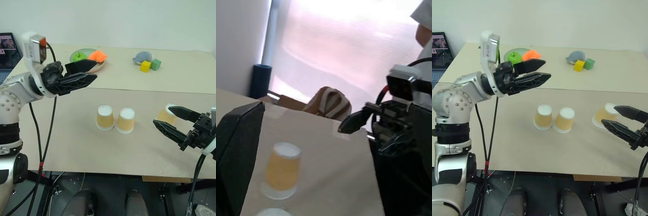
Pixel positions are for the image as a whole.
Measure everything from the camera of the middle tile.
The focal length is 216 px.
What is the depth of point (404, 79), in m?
0.303
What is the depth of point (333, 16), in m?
1.268
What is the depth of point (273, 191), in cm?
38.0
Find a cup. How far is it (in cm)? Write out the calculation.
Pixel: (281, 170)
Edge pixels: (278, 199), (285, 141)
Apparent span = sqrt((285 - 278)^2 + (199 - 141)^2) = 58 px
Real span ≈ 10.0 cm
Depth = focal length * real span / apparent span = 216 * 10.0 / 58 = 37.2 cm
